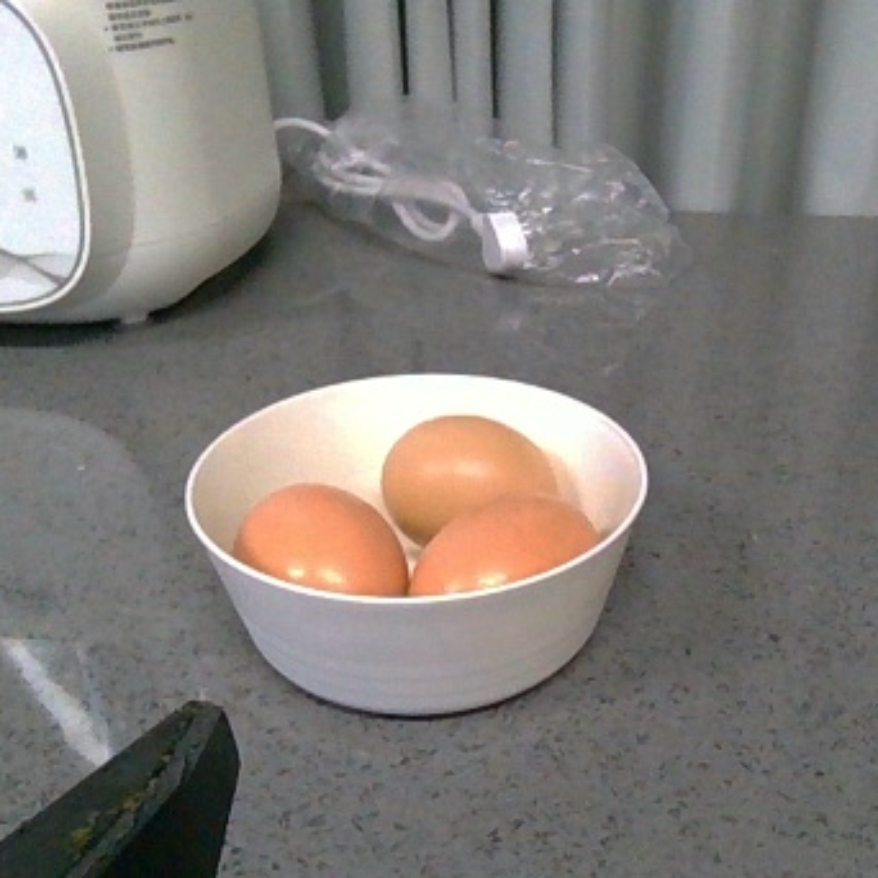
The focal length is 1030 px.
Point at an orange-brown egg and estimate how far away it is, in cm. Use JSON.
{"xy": [322, 537], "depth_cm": 24.8}
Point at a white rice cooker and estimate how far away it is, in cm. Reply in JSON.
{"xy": [1, 114], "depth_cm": 38.7}
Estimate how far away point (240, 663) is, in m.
0.27
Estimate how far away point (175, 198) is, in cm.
44.1
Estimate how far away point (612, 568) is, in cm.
25.6
